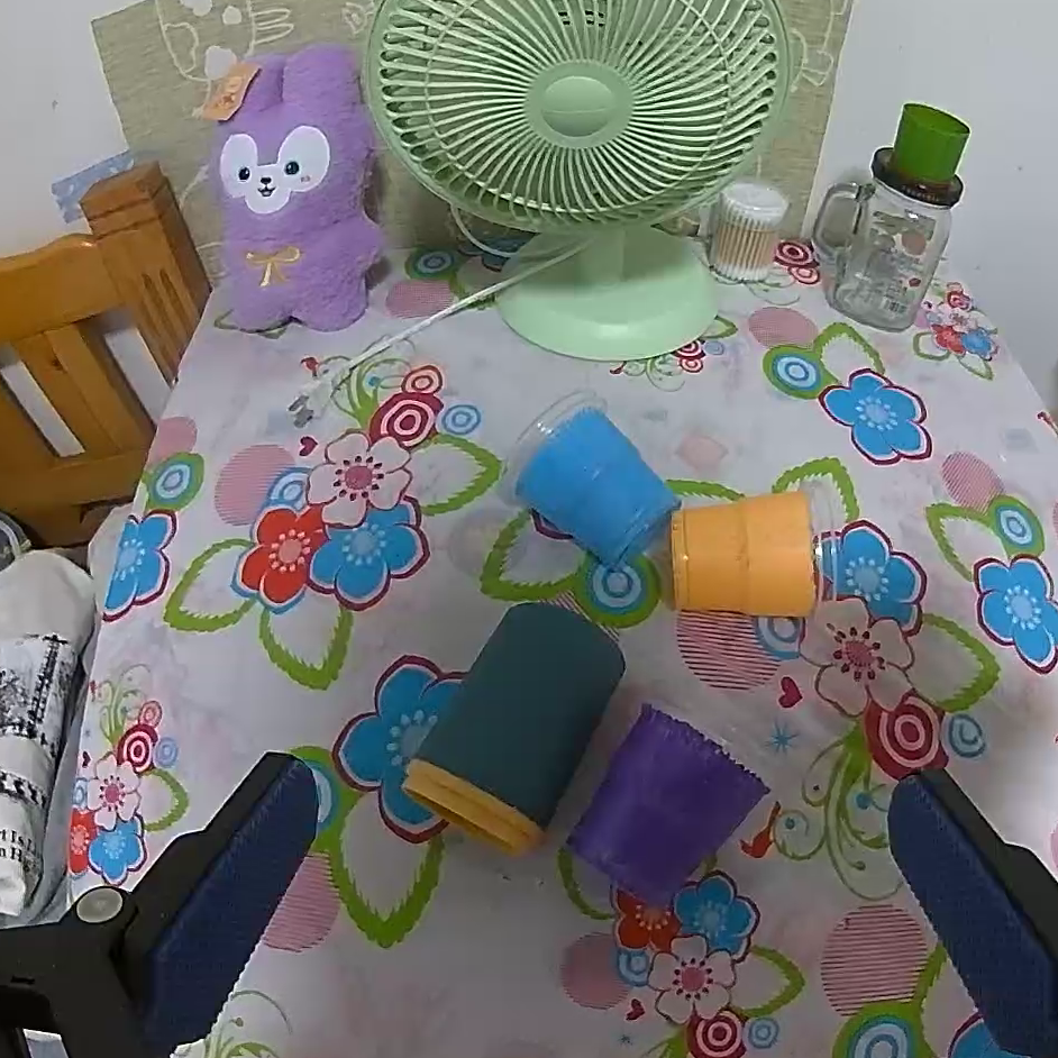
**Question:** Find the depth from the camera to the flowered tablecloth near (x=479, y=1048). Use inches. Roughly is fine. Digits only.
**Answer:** 10

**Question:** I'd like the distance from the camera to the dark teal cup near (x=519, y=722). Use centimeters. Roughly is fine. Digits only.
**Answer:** 29

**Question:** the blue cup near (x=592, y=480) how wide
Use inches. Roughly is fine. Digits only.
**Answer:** 3

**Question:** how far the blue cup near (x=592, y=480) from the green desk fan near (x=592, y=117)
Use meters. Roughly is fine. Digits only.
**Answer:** 0.19

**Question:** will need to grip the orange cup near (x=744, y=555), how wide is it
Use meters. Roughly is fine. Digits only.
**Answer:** 0.07

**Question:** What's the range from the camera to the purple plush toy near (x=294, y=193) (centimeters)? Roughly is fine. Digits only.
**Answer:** 41

